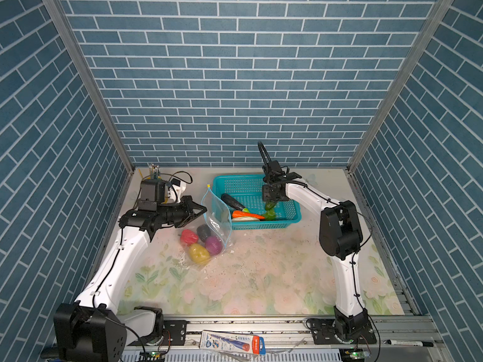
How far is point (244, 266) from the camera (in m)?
0.899
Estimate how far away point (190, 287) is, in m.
0.846
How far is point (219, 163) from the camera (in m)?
1.257
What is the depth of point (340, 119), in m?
1.049
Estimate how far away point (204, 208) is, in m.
0.762
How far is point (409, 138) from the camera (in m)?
0.875
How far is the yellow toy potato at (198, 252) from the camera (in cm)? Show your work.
Edge pixels: (190, 244), (206, 261)
Physical size ≈ 8.7 cm
Size in the image = sqrt((206 - 190)^2 + (261 - 244)^2) = 23 px
Focal length ≈ 230 px
Depth = focal length * physical size / size in the image = 230 * 8.7 / 23 = 87.0 cm
